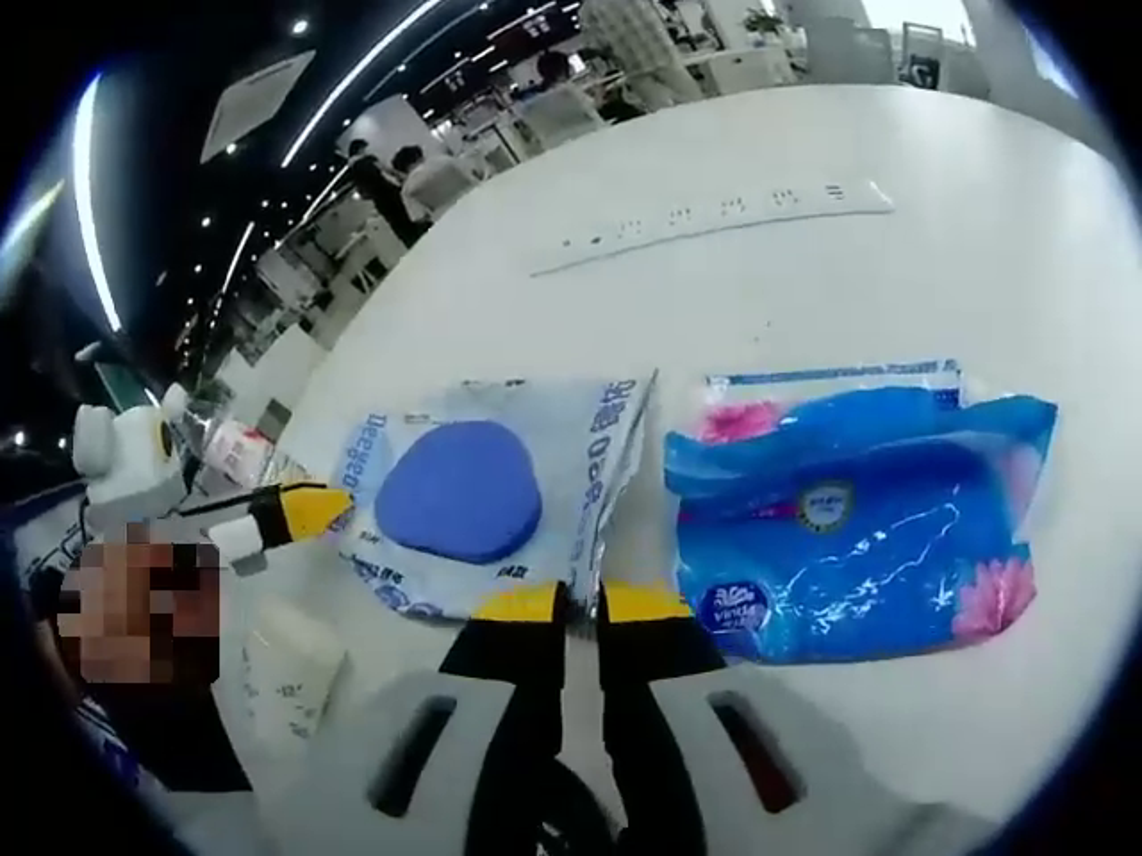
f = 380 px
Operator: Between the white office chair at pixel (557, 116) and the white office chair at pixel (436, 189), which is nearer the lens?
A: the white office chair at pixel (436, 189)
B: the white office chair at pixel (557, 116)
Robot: B: the white office chair at pixel (557, 116)
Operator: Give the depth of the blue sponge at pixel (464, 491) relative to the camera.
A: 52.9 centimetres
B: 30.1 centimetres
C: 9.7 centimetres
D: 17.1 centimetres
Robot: D: 17.1 centimetres
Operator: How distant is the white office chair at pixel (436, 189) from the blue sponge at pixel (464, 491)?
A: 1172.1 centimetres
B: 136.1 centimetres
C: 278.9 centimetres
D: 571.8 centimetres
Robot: C: 278.9 centimetres
